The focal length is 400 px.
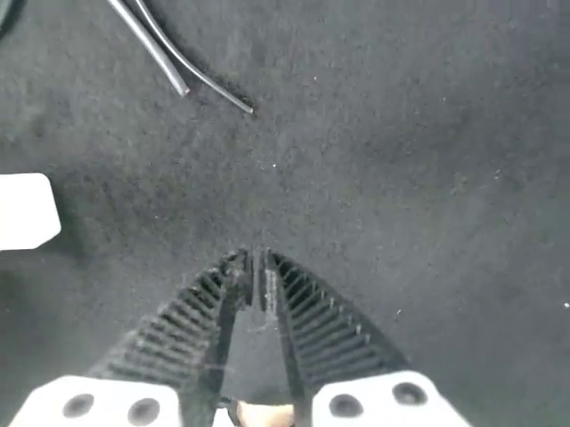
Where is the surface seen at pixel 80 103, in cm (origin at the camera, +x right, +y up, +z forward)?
(-8.2, 4.3, 16.7)

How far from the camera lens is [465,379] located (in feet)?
0.68

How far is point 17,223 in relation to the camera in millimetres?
185

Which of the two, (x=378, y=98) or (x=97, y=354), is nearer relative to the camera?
(x=378, y=98)

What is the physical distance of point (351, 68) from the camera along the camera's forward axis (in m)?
0.16

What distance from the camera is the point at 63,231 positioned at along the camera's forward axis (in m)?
0.19

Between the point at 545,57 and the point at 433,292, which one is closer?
the point at 545,57

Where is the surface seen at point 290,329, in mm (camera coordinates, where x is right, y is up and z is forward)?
(3, -29, 96)

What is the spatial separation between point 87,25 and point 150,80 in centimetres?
3.0

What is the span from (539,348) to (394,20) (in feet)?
0.56

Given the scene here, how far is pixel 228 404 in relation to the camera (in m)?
0.22

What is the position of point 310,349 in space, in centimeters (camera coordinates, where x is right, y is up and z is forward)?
(0.7, -3.1, 8.9)

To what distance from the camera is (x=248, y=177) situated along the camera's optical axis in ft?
0.57

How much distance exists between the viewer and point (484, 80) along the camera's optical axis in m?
0.16

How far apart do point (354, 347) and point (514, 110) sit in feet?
0.42

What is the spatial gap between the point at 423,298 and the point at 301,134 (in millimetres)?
97

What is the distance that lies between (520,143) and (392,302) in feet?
0.29

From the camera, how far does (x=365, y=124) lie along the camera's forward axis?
16.6 cm

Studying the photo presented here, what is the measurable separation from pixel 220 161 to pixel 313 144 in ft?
0.13

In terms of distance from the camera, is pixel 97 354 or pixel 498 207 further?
pixel 97 354

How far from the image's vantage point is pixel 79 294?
0.20m
